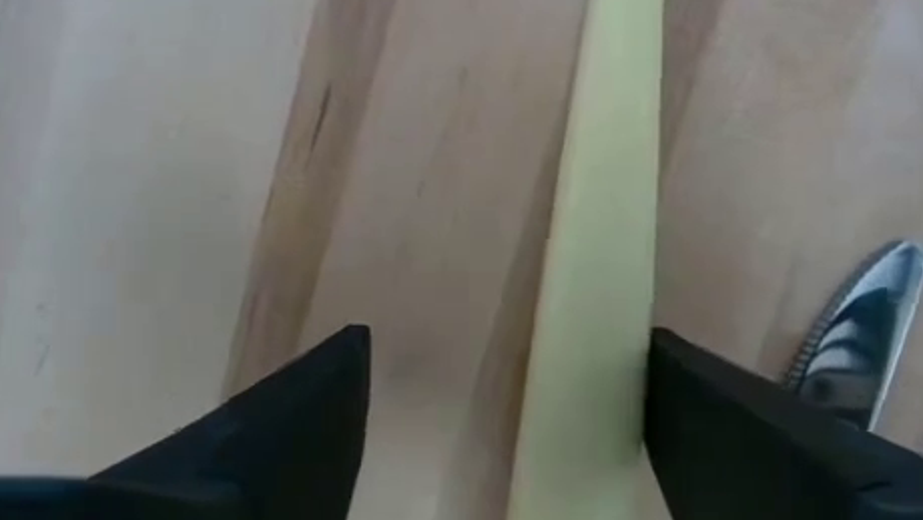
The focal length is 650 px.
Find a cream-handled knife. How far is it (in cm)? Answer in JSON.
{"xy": [578, 458], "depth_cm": 10.1}
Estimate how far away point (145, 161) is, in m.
0.11
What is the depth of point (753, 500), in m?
0.07
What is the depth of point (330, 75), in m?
0.11
